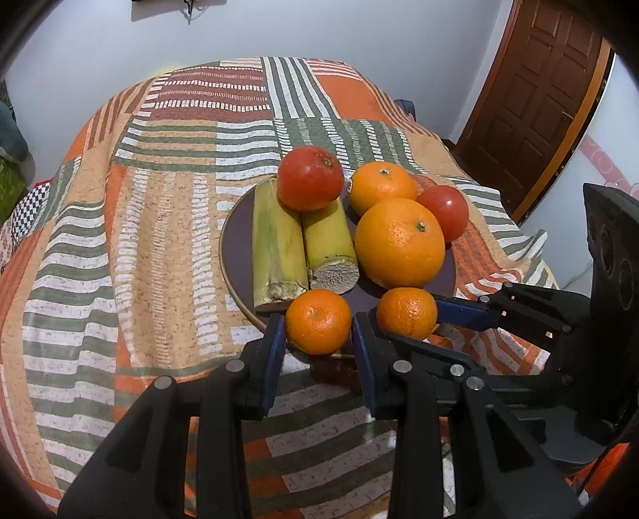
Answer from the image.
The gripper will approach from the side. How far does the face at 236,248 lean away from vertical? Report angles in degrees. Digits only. 83
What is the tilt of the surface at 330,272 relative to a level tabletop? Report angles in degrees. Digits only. 73
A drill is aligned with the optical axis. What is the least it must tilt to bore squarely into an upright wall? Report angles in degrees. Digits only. 56
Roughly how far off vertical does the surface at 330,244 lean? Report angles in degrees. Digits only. 78
